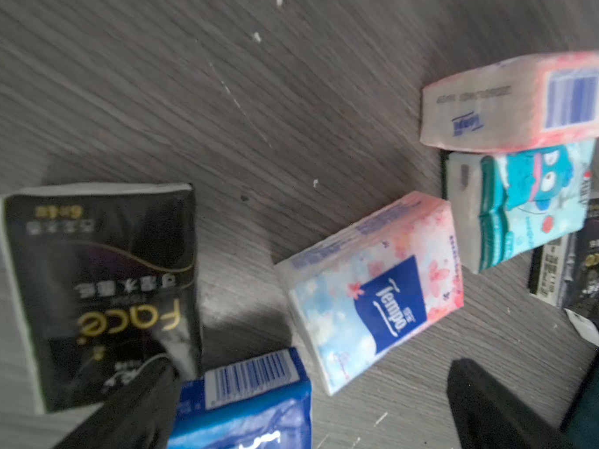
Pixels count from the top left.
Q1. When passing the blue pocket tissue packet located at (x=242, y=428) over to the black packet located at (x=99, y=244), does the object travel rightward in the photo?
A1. no

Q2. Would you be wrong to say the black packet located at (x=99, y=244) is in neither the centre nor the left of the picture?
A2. yes

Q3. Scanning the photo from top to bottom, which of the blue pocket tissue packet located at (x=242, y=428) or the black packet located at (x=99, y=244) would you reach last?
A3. the blue pocket tissue packet

